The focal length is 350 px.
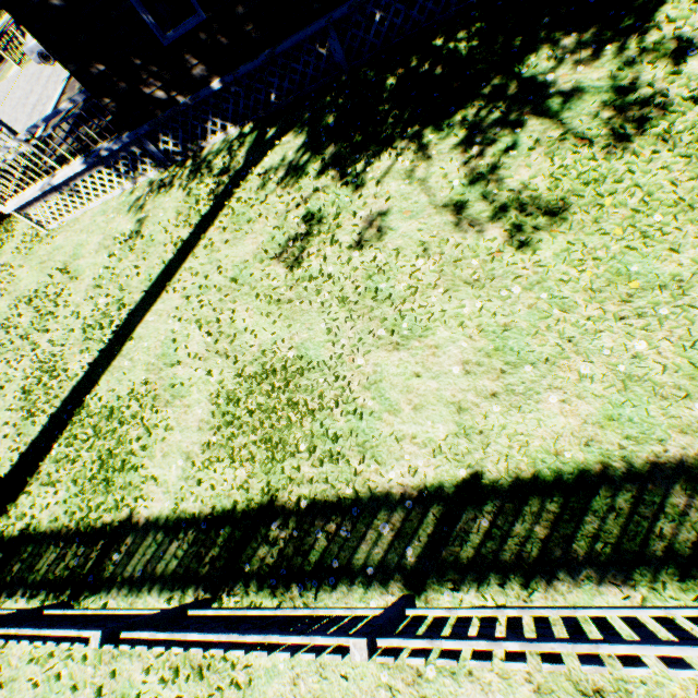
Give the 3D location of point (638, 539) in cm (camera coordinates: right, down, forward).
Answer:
(248, 163, 299)

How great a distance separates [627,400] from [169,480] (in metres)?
5.87

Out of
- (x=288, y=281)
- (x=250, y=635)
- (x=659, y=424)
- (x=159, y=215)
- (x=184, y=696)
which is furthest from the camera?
(x=159, y=215)

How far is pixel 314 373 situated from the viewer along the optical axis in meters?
4.92

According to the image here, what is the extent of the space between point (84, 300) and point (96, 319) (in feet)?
2.95

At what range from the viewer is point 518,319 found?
4.10 meters

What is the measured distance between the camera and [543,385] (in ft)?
12.2

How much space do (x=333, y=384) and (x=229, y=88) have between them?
23.9 feet

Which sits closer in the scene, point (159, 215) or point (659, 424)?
point (659, 424)

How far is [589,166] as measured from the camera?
177 inches

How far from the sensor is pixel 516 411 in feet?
12.3

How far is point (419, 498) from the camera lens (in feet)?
12.4

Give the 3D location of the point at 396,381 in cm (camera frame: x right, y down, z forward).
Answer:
(60, 41, 440)

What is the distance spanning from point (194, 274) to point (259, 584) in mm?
5389

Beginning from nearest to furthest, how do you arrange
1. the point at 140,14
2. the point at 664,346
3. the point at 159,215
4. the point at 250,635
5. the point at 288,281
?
the point at 250,635 < the point at 664,346 < the point at 288,281 < the point at 140,14 < the point at 159,215

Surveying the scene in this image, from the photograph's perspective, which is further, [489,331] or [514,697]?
[489,331]

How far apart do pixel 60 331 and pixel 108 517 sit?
16.6 ft

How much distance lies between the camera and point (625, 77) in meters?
4.74

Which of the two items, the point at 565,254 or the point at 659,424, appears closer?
the point at 659,424

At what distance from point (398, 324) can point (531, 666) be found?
3.57m

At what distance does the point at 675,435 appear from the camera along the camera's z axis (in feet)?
10.3

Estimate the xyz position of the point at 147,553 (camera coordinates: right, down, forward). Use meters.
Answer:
(-2.81, 2.86, 4.88)

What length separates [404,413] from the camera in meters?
4.20
